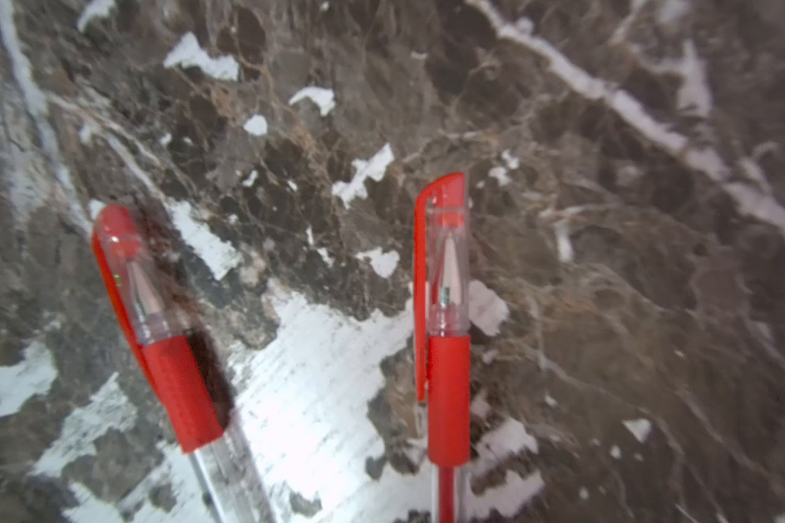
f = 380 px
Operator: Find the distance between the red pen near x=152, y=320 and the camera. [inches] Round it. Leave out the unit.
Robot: 4
